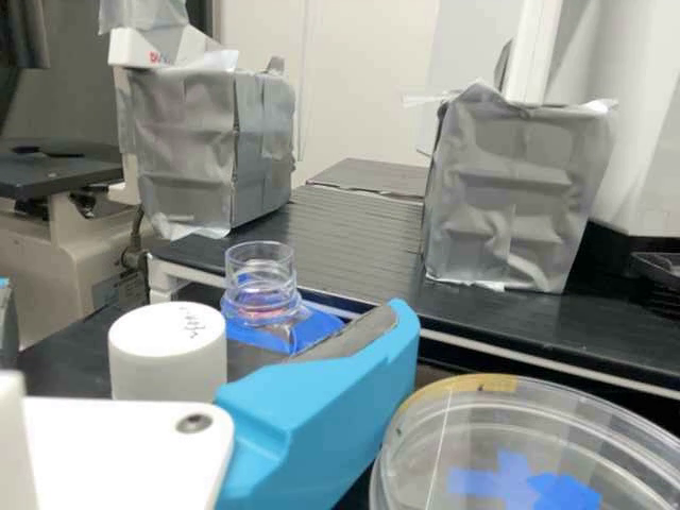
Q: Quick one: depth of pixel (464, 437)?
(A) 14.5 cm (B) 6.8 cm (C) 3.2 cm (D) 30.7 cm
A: A
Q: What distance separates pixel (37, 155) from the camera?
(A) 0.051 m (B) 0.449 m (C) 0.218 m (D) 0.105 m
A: B
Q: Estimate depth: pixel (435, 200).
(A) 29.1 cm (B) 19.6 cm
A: A
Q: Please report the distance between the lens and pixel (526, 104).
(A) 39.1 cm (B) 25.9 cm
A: B
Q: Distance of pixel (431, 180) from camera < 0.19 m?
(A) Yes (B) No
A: B
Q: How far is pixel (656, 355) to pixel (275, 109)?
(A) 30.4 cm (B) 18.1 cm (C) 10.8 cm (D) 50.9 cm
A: A
